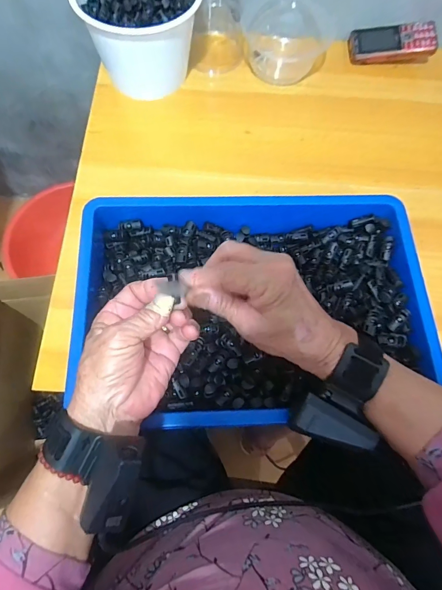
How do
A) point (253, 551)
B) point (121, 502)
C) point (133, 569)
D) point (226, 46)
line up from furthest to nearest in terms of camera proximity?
point (226, 46)
point (133, 569)
point (253, 551)
point (121, 502)

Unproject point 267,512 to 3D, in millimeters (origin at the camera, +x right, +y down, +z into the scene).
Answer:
(50, 237, 374)

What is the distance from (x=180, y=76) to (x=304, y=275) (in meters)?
0.370

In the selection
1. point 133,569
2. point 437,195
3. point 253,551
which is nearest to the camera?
point 253,551

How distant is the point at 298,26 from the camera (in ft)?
1.879

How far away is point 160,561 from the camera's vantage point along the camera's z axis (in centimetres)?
34.2

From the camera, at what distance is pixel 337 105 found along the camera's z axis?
1.759 ft

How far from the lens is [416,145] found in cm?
53.3

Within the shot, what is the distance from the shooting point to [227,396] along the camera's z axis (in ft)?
1.089

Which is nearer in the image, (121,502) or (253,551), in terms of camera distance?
(121,502)

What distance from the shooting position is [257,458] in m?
0.799

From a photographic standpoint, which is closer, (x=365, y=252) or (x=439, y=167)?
(x=365, y=252)

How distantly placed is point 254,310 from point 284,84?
46.7 centimetres

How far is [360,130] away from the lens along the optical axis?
1.762 ft

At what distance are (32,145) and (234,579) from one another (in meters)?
0.969

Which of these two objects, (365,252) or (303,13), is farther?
(303,13)

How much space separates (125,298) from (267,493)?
0.314 metres

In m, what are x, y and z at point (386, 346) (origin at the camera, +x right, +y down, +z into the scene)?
(0.170, 0.053, 0.363)

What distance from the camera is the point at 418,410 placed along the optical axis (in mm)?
274

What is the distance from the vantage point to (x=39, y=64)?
0.674m

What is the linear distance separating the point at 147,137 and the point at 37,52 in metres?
0.329

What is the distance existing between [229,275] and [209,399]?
0.127 metres

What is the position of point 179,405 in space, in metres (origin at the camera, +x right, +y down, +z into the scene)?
(-0.040, 0.104, 0.324)
